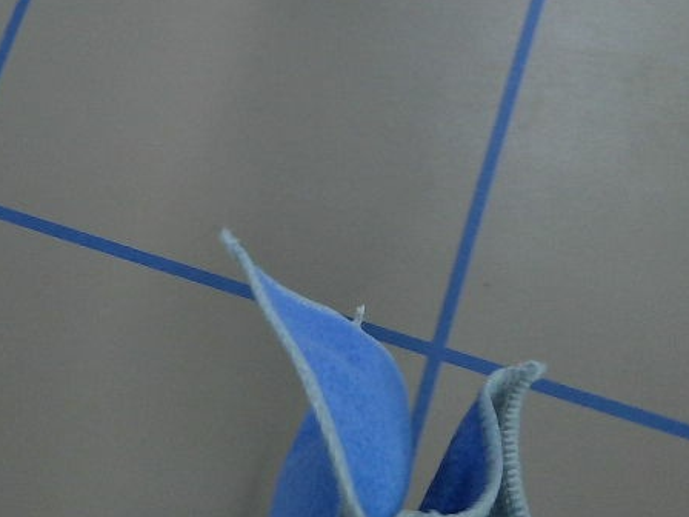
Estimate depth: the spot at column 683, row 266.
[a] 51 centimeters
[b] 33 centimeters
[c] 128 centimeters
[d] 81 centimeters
a

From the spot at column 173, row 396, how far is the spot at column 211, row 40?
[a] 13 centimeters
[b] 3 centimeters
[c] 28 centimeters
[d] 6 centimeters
c

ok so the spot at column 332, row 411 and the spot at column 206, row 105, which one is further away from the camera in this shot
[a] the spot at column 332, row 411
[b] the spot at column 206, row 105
b

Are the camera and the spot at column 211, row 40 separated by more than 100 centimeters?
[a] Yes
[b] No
b

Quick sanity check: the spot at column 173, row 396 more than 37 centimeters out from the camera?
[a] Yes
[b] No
a

